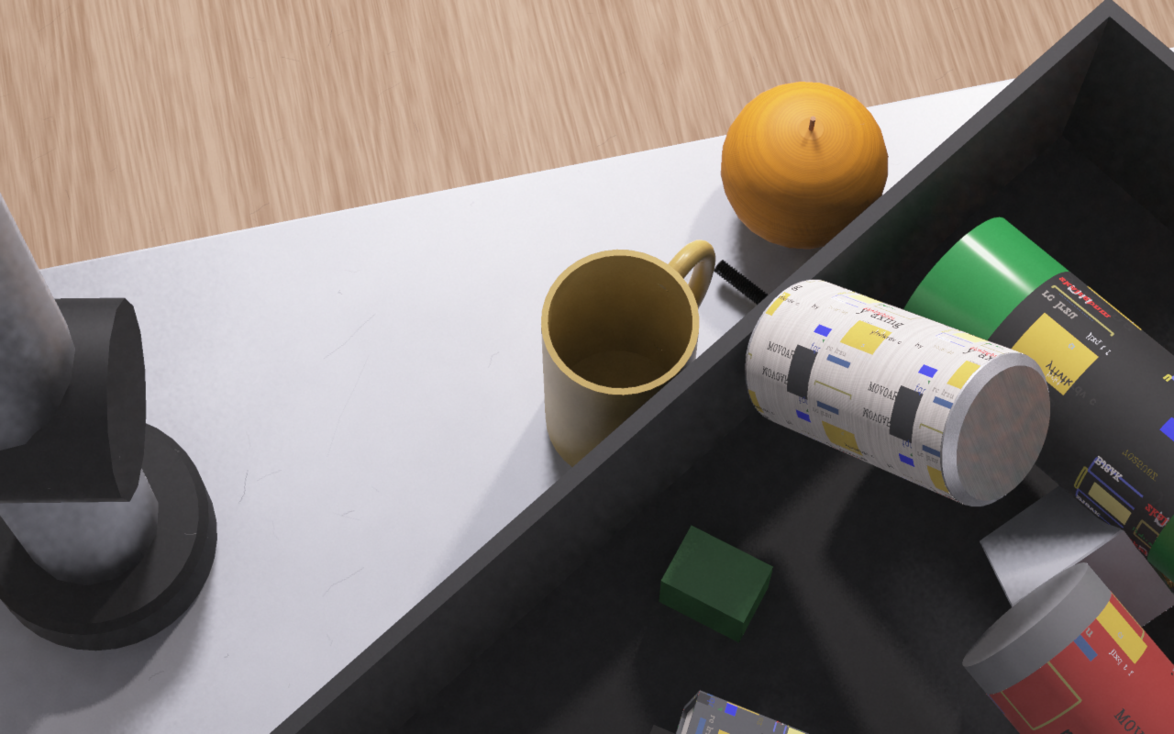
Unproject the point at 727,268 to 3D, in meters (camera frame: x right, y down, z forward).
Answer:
(0.070, -0.049, 1.139)

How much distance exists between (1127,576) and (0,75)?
4.133 feet

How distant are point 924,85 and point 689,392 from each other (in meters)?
1.022

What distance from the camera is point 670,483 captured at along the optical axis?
1102mm

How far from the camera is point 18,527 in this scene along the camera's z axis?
3.236ft

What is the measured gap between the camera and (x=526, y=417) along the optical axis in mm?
1123

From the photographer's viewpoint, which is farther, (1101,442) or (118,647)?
(118,647)

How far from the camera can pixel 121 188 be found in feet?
6.332

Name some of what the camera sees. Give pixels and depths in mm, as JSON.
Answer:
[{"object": "block", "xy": [714, 583], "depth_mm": 1053}, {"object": "can", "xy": [899, 391], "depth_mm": 939}]

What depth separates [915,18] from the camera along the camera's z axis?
1992 mm

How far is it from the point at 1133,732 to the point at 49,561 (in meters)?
0.474

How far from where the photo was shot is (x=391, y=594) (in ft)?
3.572

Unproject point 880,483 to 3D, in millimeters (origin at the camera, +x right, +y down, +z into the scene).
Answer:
(141, 56, 1107)

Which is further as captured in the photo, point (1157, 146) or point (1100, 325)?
point (1157, 146)

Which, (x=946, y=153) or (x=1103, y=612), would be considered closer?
(x=1103, y=612)

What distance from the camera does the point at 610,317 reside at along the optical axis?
109.4cm

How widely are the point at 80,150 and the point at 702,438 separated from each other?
3.309 ft

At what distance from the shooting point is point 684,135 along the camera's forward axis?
194.9cm
